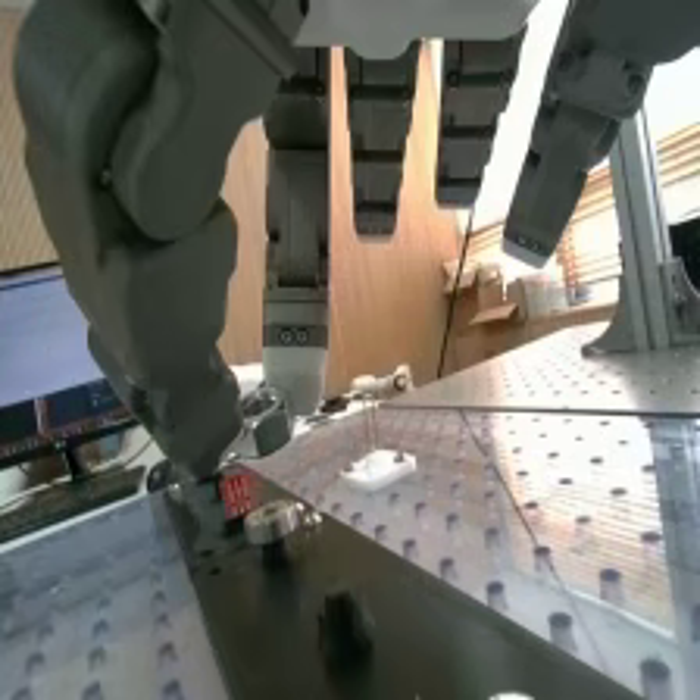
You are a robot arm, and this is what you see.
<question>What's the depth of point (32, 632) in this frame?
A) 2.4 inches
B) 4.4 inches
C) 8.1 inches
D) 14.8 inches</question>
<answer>C) 8.1 inches</answer>
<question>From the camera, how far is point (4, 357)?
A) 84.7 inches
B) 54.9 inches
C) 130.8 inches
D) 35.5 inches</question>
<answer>D) 35.5 inches</answer>
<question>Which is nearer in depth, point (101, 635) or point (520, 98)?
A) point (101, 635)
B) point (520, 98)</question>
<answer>A) point (101, 635)</answer>
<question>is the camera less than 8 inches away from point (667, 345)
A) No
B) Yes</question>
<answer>A) No</answer>
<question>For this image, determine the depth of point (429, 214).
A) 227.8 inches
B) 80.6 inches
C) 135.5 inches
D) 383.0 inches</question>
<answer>C) 135.5 inches</answer>
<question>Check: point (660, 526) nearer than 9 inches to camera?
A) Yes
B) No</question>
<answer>A) Yes</answer>
